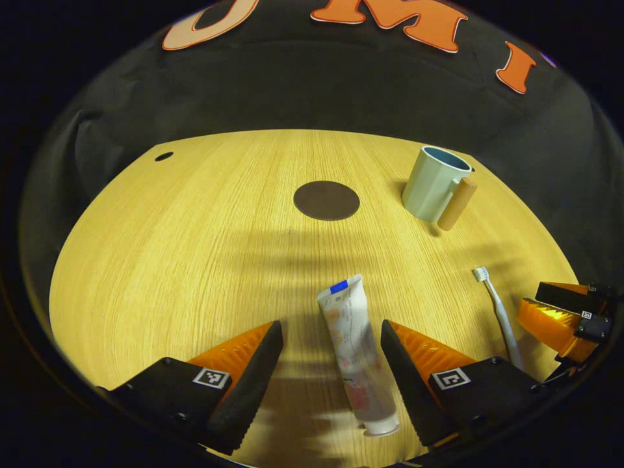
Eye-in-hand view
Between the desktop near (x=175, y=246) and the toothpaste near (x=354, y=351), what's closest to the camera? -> toothpaste
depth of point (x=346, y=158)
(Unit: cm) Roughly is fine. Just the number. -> 40
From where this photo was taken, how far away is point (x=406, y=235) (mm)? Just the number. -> 250
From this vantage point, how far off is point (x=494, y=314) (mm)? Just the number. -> 161
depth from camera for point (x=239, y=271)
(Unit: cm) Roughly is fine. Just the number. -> 20
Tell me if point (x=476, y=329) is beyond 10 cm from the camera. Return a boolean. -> True
